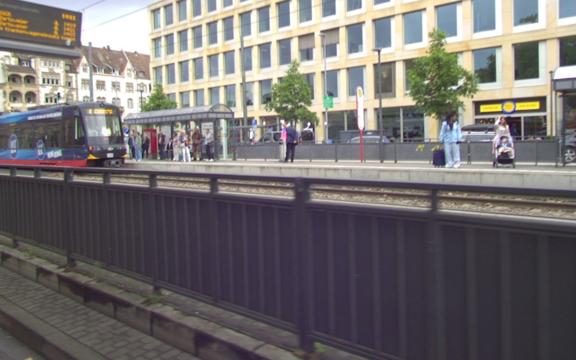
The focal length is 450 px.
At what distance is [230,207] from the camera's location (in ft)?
23.0

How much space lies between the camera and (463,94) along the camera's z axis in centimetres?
3366

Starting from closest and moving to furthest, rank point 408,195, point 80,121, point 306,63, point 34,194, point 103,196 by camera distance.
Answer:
point 34,194
point 103,196
point 408,195
point 80,121
point 306,63

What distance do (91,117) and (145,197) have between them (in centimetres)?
1582

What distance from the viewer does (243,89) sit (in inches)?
1621

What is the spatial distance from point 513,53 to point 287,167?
2354cm

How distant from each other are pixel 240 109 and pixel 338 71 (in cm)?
1285

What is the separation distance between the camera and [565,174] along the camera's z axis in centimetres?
1092

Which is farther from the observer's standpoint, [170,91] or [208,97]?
[170,91]

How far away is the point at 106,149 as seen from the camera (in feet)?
66.6

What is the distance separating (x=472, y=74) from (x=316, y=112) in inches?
638

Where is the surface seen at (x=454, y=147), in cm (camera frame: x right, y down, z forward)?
(515, -100, 1404)

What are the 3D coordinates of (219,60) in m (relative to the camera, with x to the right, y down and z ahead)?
(-7.90, -13.31, 50.00)

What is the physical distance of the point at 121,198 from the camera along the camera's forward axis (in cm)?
865

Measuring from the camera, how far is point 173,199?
8.35m

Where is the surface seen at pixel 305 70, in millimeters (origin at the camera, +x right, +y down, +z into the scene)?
(1707, -10215, 42406)

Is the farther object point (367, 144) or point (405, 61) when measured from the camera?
point (405, 61)

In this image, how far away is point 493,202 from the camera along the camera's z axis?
9.77m

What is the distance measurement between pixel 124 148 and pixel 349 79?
80.1 ft

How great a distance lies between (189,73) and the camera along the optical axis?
53369 millimetres

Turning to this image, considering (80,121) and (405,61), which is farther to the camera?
(405,61)

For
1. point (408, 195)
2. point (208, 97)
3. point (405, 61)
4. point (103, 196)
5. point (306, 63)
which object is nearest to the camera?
point (103, 196)

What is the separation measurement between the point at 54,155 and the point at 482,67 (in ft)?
110
